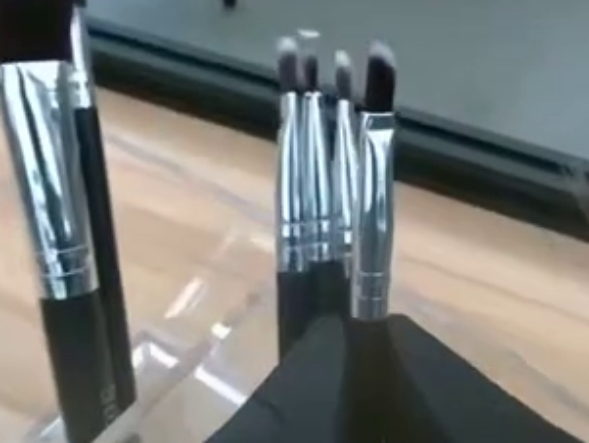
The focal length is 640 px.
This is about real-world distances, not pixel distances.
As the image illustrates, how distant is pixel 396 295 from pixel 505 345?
0.04 metres

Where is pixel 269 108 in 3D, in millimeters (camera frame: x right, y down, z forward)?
(-10, -43, 247)

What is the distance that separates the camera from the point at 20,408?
18.0 centimetres

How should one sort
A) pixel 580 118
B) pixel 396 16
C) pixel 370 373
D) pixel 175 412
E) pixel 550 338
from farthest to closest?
pixel 396 16 > pixel 580 118 > pixel 550 338 > pixel 175 412 > pixel 370 373

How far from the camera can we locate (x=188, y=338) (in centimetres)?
19.7

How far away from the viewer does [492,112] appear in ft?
5.35

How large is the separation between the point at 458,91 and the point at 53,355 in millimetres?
1667

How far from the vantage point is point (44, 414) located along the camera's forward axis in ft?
0.59

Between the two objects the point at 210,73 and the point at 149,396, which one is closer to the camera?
the point at 149,396

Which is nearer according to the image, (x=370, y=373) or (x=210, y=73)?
(x=370, y=373)

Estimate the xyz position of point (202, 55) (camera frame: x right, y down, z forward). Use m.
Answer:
(-0.038, -0.067, 0.262)

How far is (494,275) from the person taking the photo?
217mm

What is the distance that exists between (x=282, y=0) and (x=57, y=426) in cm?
189.7

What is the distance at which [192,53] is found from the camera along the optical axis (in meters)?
0.26

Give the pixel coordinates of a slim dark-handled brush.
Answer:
[370, 191]

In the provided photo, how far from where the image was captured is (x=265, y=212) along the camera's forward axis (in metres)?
0.23

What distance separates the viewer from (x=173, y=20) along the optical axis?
1844mm

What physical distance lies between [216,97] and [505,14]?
1.89 metres
